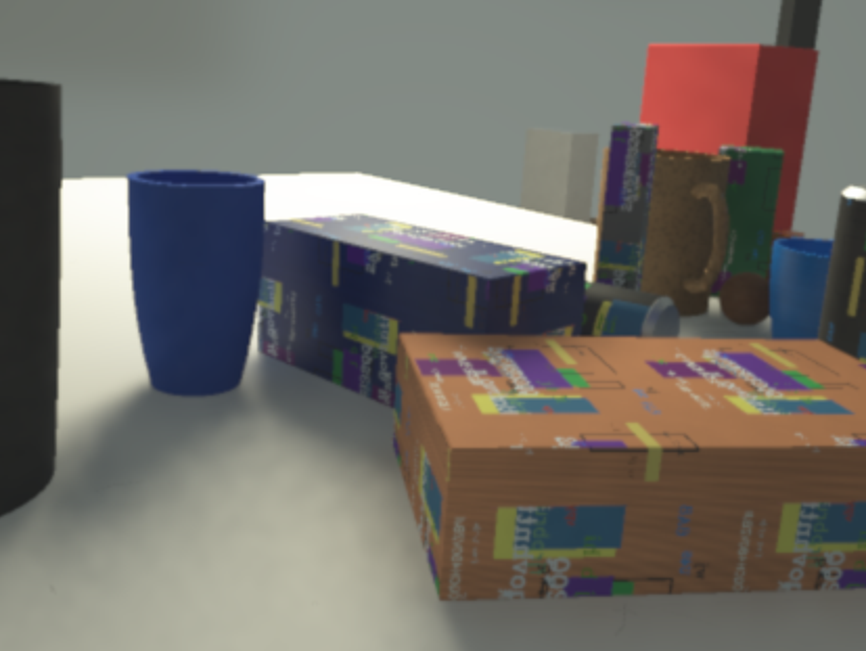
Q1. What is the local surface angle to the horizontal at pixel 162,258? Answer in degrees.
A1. 87°

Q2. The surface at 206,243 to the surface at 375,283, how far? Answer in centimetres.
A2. 8.7 centimetres

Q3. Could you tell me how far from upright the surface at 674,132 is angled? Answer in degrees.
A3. 0°

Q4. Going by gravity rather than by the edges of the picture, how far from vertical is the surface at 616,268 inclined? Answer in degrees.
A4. 0°

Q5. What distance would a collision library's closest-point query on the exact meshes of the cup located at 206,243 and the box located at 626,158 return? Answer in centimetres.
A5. 21.3 centimetres

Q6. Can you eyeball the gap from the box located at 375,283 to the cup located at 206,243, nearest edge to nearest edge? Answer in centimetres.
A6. 2.3 centimetres

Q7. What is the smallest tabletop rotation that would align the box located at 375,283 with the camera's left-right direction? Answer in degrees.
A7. 44°

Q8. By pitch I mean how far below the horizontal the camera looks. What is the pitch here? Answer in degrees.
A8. 15°

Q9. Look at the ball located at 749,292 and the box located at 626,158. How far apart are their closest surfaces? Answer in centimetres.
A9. 8.5 centimetres

